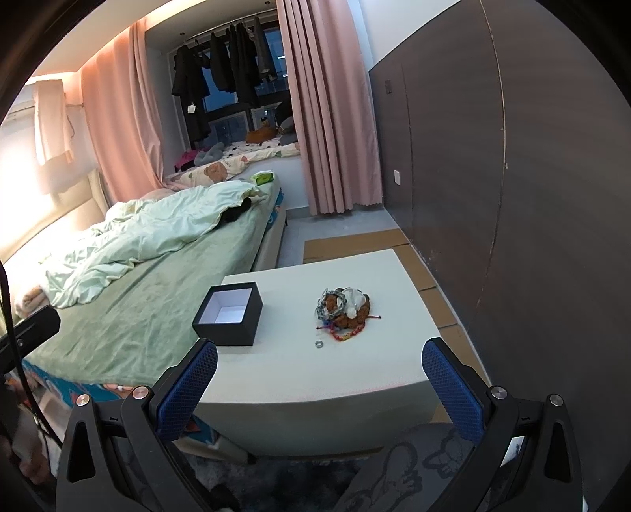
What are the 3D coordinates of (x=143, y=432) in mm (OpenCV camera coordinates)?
(-50, 46, 44)

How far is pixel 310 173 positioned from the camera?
1.76 metres

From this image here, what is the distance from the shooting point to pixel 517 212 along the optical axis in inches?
18.36

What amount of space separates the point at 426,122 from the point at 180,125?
2.76m

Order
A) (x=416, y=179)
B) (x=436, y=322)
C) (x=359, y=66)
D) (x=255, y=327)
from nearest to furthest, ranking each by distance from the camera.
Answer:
(x=255, y=327), (x=436, y=322), (x=416, y=179), (x=359, y=66)

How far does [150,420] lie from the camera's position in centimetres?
5.3

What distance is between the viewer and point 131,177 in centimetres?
168.1

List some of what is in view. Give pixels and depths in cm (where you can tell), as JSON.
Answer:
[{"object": "dark panelled wall", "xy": [532, 197]}, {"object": "green blanket", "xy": [138, 307], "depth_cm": 55.4}, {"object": "small silver ring", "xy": [318, 345]}, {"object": "white table", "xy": [300, 374], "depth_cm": 34.2}]

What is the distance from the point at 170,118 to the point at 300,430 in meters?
3.07

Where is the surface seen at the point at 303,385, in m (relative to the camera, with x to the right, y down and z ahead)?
(-0.022, 0.166, 0.324)

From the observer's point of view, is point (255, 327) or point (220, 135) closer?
point (255, 327)

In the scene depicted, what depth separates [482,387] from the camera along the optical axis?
0.07 meters

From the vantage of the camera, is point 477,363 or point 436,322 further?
point 436,322

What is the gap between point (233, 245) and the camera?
0.80 m

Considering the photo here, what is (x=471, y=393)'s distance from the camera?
0.07 metres

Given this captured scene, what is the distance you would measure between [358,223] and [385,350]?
1.57 meters

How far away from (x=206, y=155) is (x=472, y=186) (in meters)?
2.30

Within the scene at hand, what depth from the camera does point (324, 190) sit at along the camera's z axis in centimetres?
182.6
